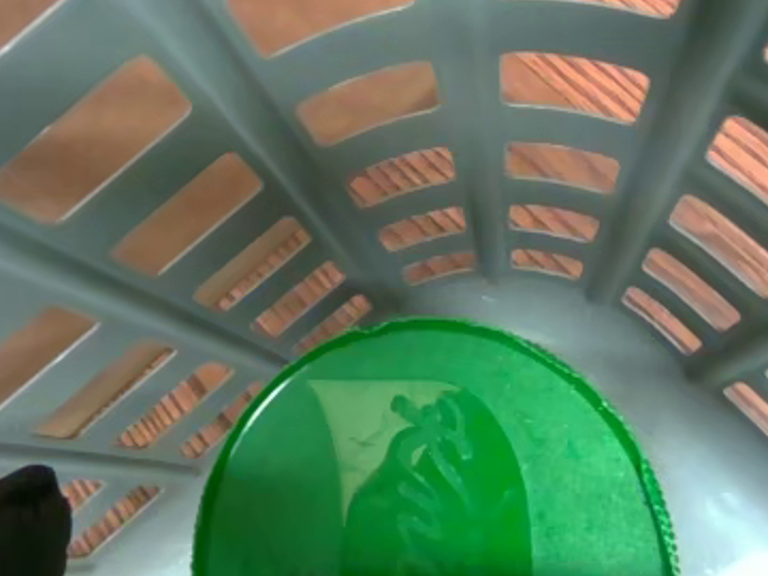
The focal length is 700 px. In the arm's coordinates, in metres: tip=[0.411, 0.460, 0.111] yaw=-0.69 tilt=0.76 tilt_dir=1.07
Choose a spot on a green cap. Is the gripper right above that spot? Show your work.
Green cap: at (432, 510)
Going straight down, the gripper lands at: (395, 508)
Offset right in the image ≈ 0.006 m
Offset up in the image ≈ -0.001 m
Image right, in the arm's axes = (cos(yaw), sin(yaw)) = (cos(-0.69), sin(-0.69)) = (0.771, -0.637)
Image up, in the arm's axes = (-sin(yaw), cos(yaw)) = (0.637, 0.771)
Move = offset right * image right + offset up * image up = 0.006 * (0.771, -0.637) + (-0.001) * (0.637, 0.771) = (0.004, -0.005) m
Target = tip + move = (0.411, 0.460) + (0.004, -0.005) = (0.415, 0.455) m
Distance to move = sqrt(0.004^2 + (-0.005)^2) = 0.006 m
Lined up (within 0.02 m)? 0.006 < 0.02, so yes
